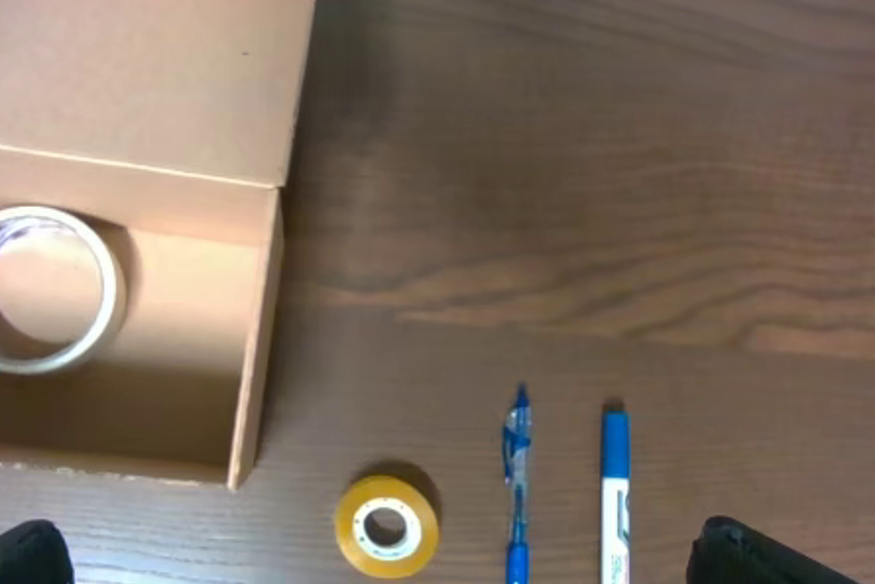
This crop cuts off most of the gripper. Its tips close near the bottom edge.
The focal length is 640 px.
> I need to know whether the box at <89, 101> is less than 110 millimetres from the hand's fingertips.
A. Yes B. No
B
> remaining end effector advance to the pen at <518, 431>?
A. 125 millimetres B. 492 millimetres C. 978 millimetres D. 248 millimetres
D
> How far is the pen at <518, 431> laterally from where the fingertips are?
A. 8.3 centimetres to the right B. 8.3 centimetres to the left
A
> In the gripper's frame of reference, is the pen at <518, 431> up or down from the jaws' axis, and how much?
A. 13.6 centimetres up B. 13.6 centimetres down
B
